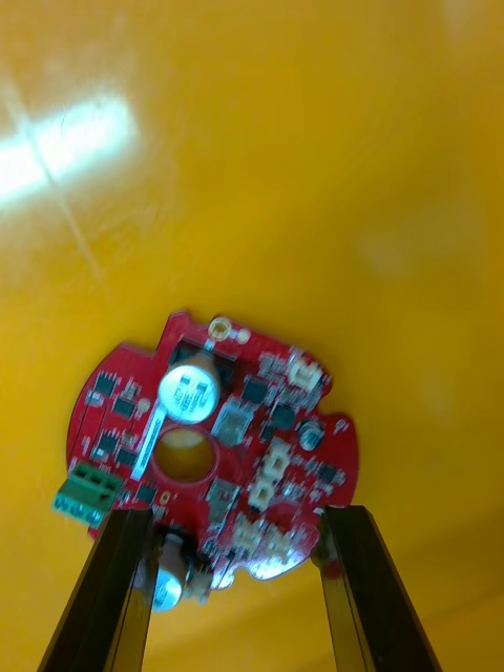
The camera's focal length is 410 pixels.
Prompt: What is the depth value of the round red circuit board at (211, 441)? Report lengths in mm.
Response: 128 mm

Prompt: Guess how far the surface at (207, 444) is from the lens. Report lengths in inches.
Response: 5.1 in

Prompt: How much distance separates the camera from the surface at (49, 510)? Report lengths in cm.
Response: 13.8 cm

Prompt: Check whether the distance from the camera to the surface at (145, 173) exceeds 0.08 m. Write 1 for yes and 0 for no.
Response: 1

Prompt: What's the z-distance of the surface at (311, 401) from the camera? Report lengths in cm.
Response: 12.3 cm

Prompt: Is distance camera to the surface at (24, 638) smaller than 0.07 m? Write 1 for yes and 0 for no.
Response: 0

